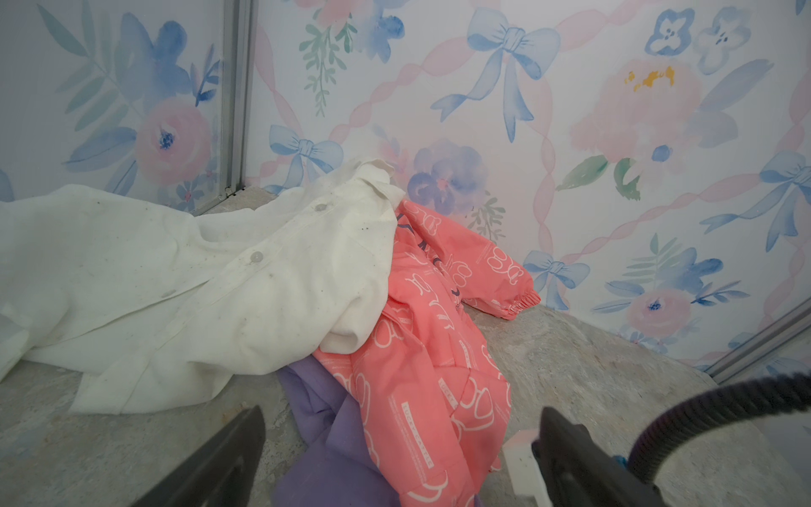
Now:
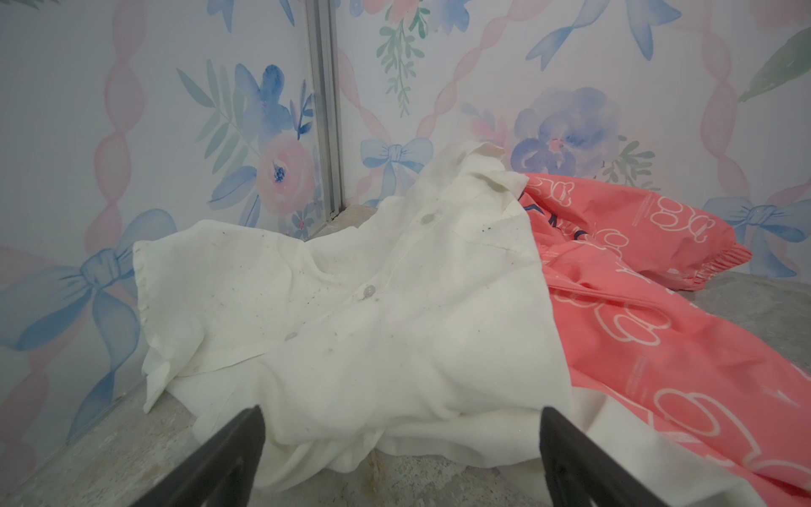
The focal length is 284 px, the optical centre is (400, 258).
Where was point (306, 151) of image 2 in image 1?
[204, 120]
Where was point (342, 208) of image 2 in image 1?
[240, 186]
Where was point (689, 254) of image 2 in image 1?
[505, 291]
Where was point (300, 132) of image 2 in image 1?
[200, 99]
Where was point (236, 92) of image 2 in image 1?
[120, 45]
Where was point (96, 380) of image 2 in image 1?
out of view
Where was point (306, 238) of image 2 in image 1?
[194, 213]
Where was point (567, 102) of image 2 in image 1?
[455, 153]
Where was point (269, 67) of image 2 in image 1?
[169, 23]
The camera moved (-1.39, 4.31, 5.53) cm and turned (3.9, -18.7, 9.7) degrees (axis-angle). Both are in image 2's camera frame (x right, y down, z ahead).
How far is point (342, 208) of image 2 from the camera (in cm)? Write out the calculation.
In image 1: (240, 186)
Lens distortion: small
Without the rotation = (240, 186) rotated by (-3.9, 18.7, -9.7) degrees = (340, 231)
Parallax in y = 231 − 208 = 23 px
Pixels from centre = 231 − 258 = -27 px
Depth = (focal length × move down − pixels from centre × move ahead) / parallax = (284 × 4.31 − (-27) × 5.53) / 23 = (1224.04 − (-149.31)) / 23 = 1373.35 / 23 = 59.7 cm
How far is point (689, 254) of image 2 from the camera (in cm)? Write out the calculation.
In image 1: (505, 291)
Lens distortion: small
Without the rotation = (505, 291) rotated by (-3.9, 18.7, -9.7) degrees = (639, 289)
Parallax in x = 639 − 689 = -50 px
Pixels from centre = 639 − 400 = 239 px
Depth = (focal length × move right − pixels from centre × move ahead) / parallax = (284 × (-1.39) − 239 × 5.53) / (-50) = (-394.76 − 1321.67) / (-50) = -1716.43 / (-50) = 34.3 cm
